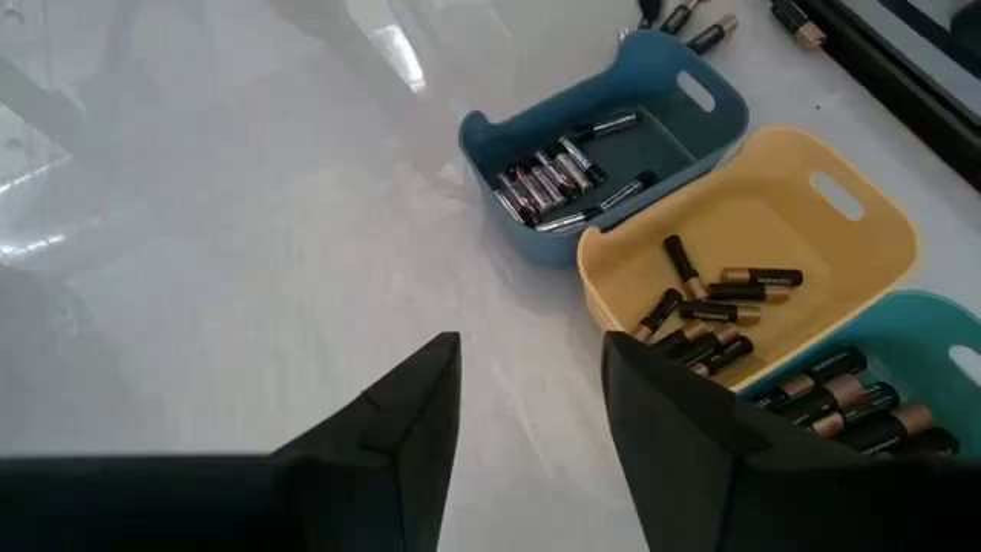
Query: How far must I translate sideways so my jaws align with the yellow tray at (751, 215)? Use centimeters.
Result: Estimate: 15.5 cm right.
Query: How should I move, left or right, to get my gripper in line with the blue tray at (682, 137)?
Result: It's right for the blue tray at (682, 137).
Query: up or down, tool frame, gripper line to the blue tray at (682, 137), how far
Use centimeters.
Result: Move 2.4 cm up.
Query: What's the remaining forward stroke to the blue tray at (682, 137)? Use centimeters.
Result: That'd be 25.0 cm.
